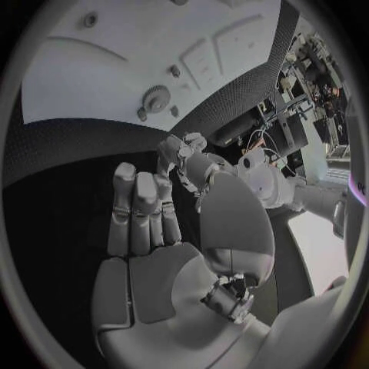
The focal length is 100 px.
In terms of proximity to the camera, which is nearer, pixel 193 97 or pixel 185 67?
pixel 185 67

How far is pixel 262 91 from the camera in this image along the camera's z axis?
12.62 inches

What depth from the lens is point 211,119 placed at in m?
0.44

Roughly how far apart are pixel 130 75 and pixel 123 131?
0.457 ft

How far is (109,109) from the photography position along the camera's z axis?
150 mm

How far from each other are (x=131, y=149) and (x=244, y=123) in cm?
129.6

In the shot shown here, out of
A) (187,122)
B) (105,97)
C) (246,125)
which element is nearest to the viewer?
(105,97)

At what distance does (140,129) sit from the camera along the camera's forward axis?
0.876ft

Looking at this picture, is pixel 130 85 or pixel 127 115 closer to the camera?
pixel 130 85

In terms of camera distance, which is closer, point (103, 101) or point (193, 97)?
point (103, 101)

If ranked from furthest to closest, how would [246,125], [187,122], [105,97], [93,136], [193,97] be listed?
[246,125]
[187,122]
[193,97]
[93,136]
[105,97]

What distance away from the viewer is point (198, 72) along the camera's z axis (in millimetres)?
164

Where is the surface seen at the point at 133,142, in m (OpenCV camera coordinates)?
(-0.157, -0.110, 0.312)

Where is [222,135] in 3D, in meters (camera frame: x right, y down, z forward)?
(0.533, -0.500, 1.221)

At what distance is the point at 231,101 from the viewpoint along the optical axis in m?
0.34

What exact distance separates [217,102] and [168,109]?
7.75 inches

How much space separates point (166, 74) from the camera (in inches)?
5.82

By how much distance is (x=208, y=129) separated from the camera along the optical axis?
537 millimetres

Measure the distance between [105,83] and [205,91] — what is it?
0.24 m

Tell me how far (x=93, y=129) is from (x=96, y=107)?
0.176ft

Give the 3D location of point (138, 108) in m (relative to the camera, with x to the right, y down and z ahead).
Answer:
(-0.092, -0.132, 0.193)

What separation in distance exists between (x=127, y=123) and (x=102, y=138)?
0.07m

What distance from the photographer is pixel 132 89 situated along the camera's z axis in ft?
0.47
